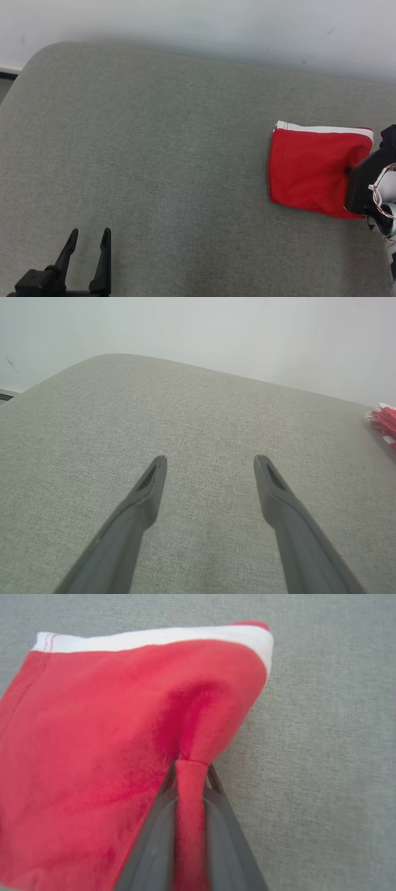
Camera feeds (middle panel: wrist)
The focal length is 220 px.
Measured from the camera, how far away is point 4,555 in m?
0.149

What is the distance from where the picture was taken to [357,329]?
492 mm

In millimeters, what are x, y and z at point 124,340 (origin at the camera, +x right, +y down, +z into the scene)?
(-207, -296, 616)

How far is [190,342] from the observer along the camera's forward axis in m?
0.587

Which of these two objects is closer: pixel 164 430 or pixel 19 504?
pixel 19 504

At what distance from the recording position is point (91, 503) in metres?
0.182

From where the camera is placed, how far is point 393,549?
0.555ft

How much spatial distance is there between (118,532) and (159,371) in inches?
14.55

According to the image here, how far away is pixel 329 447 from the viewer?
26.0 cm

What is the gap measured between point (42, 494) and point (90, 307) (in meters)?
0.592

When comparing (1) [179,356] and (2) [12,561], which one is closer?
(2) [12,561]

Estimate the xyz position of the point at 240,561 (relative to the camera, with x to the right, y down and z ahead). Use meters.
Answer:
(0.033, 0.090, 0.158)

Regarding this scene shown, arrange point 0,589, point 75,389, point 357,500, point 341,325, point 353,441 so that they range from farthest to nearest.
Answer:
point 341,325, point 75,389, point 353,441, point 357,500, point 0,589

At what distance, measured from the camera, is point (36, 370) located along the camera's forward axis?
73.1cm

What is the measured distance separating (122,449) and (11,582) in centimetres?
13.6

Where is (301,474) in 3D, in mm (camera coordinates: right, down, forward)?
(111, 31, 221)

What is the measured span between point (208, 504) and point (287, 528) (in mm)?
125

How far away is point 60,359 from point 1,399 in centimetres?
33.2

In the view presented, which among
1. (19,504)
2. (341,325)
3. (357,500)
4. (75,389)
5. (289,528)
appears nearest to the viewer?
(289,528)

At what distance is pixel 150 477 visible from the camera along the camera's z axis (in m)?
0.094

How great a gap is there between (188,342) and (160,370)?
0.779 ft

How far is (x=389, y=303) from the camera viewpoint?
1.478 feet
